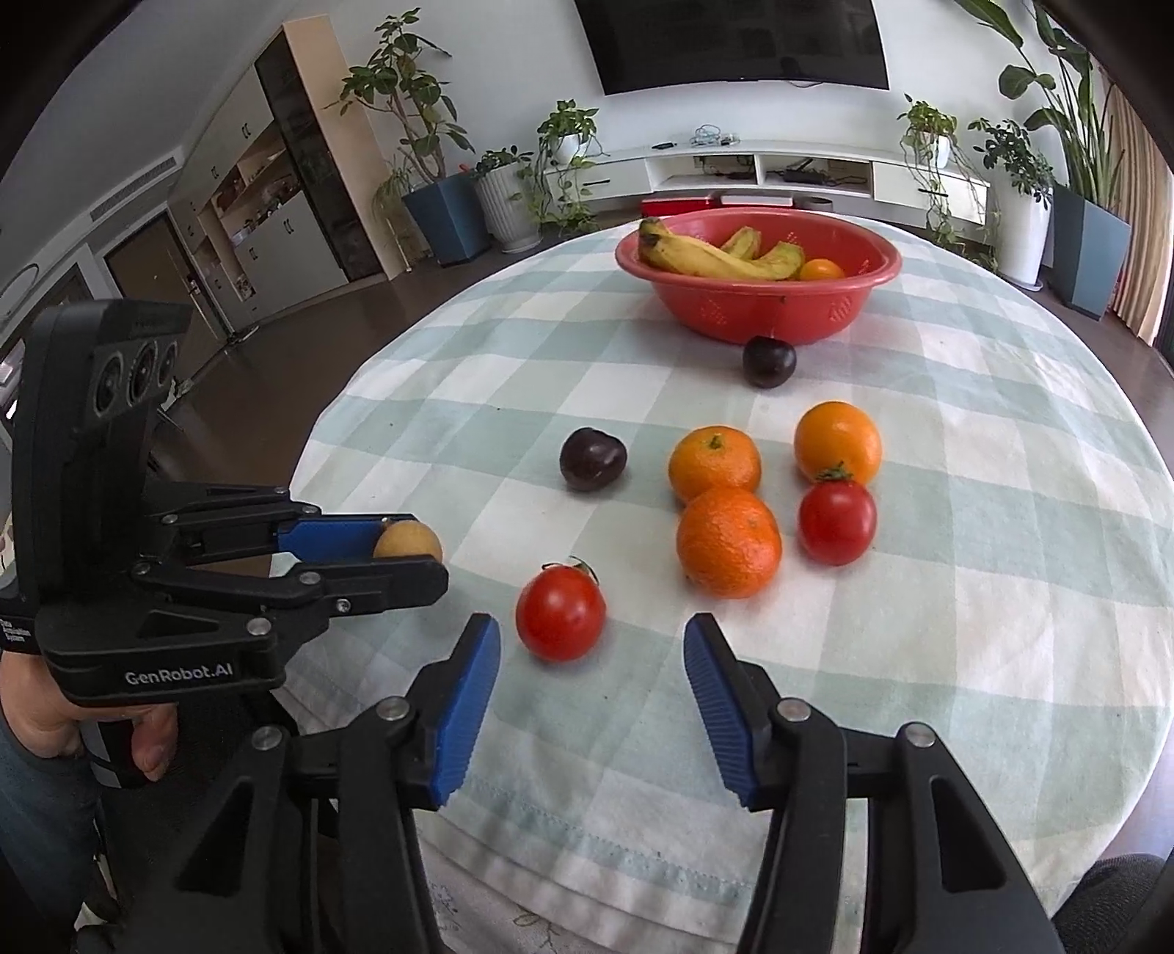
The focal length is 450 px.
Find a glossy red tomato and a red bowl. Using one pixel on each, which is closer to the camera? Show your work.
Glossy red tomato: at (560, 610), depth: about 14.1 cm
Red bowl: at (800, 312), depth: about 20.7 cm
Comparison: 14.1 < 20.7
Closer to the camera: glossy red tomato
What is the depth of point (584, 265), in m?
0.410
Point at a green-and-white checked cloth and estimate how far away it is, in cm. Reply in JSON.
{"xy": [593, 743], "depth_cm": 13.1}
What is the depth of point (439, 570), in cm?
14.7
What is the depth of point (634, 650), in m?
0.153
